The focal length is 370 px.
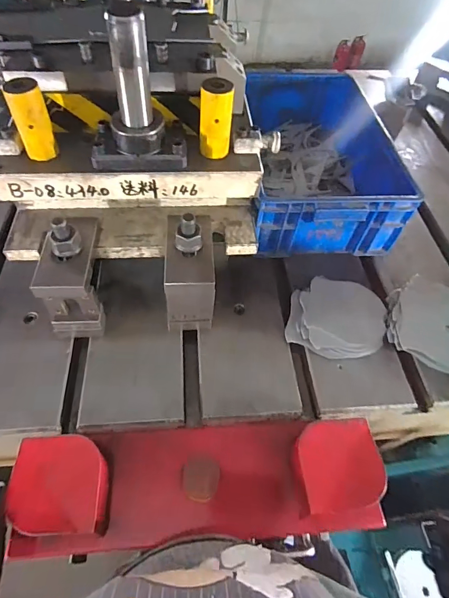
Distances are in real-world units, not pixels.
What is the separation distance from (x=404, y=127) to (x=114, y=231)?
988 mm

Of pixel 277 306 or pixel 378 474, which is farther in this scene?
pixel 277 306

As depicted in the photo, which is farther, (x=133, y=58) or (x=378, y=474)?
(x=378, y=474)

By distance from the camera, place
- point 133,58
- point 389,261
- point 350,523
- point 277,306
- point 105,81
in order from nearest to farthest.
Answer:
1. point 133,58
2. point 105,81
3. point 350,523
4. point 277,306
5. point 389,261

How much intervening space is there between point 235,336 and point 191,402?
0.466 ft

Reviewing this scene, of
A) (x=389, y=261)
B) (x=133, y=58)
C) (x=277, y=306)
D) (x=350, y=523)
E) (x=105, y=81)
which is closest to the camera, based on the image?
(x=133, y=58)

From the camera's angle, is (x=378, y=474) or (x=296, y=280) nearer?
(x=378, y=474)

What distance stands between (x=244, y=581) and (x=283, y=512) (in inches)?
13.87

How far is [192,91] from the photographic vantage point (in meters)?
0.585

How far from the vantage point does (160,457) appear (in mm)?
627

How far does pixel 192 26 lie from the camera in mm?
638

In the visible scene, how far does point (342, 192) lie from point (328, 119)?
9.50 inches

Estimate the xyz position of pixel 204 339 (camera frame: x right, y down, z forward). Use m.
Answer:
(-0.037, 0.069, 0.710)

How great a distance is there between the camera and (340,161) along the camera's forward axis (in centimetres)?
92.7

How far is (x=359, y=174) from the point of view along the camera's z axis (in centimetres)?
90.0

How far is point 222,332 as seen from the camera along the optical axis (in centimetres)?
71.0

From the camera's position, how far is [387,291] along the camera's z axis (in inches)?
31.83

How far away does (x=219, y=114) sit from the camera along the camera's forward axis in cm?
54.8

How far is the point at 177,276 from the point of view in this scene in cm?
59.1

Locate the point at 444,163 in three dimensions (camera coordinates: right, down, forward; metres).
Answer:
(0.638, -0.399, 1.060)

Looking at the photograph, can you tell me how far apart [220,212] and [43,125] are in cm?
34.8

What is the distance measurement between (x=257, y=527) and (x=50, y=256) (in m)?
0.525

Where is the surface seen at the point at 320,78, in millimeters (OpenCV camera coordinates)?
(257, -593, 934)
